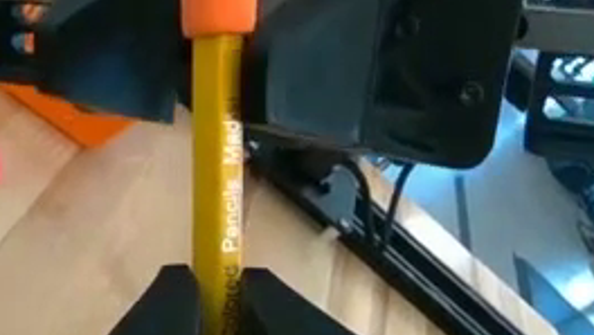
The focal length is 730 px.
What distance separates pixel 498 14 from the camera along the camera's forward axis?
0.16 metres

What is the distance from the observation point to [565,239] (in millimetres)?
4583

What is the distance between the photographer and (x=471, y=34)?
159mm

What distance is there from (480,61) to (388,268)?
550 mm

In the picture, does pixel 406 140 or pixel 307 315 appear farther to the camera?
pixel 406 140

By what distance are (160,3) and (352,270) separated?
1.779 ft

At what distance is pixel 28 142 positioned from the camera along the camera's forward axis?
0.46 meters

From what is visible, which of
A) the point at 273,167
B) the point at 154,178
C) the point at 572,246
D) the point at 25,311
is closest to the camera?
the point at 25,311

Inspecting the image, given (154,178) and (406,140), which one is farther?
(154,178)

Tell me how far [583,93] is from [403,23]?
0.05 m

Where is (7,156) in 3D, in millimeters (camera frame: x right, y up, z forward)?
(-181, 7, 439)

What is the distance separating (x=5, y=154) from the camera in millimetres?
439

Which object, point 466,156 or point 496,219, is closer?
point 466,156

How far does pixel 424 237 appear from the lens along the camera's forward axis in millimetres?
785

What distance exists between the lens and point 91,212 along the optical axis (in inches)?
18.26

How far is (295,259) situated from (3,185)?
10.36 inches

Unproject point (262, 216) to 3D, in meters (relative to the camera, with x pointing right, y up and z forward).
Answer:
(-0.030, -0.041, 0.613)

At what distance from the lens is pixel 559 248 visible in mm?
4389

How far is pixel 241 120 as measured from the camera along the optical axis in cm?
10.6

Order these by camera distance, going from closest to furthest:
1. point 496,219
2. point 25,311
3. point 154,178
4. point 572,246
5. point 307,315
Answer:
1. point 307,315
2. point 25,311
3. point 154,178
4. point 496,219
5. point 572,246

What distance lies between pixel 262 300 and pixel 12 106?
1.393 feet

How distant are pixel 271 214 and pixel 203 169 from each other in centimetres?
52.8

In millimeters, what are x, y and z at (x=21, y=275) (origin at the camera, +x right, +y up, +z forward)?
(-152, -60, 388)
